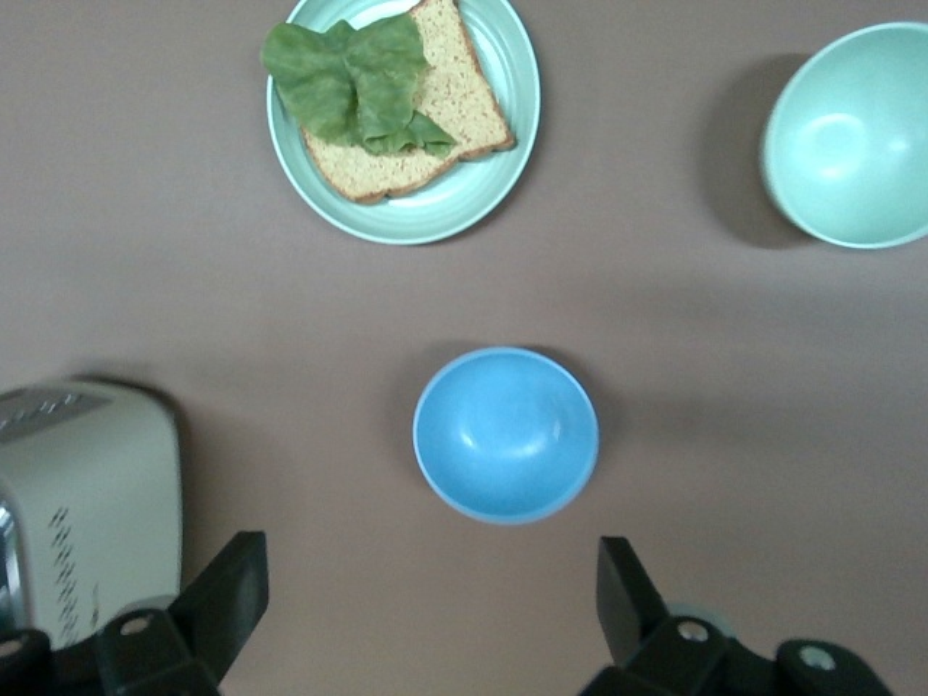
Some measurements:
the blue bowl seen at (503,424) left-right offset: right by 3.8 centimeters
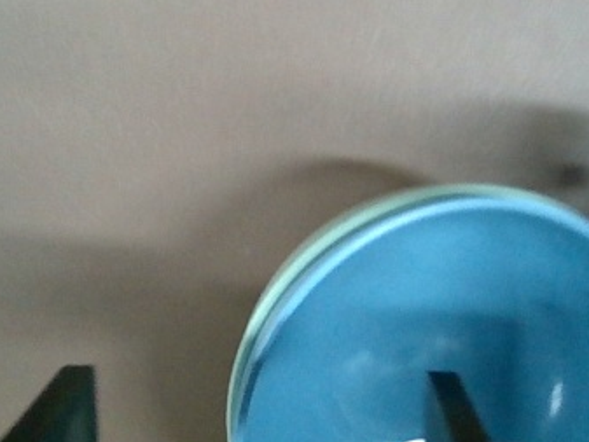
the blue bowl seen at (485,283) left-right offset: right by 7.0 centimeters
